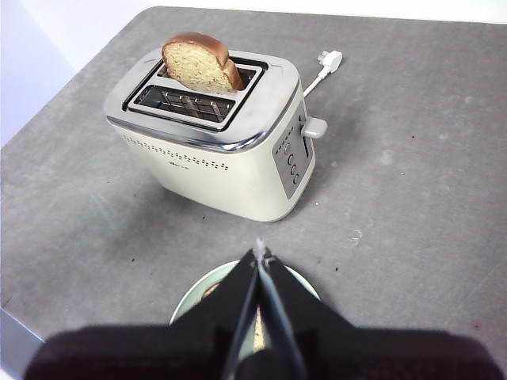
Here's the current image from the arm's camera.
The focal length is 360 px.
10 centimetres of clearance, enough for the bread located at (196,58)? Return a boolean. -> true
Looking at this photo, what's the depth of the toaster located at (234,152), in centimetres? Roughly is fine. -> roughly 38 centimetres
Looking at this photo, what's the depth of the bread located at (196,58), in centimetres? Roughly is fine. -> roughly 45 centimetres
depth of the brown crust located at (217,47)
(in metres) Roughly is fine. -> roughly 0.43 metres
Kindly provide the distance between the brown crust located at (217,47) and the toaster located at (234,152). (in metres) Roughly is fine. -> roughly 0.14 metres
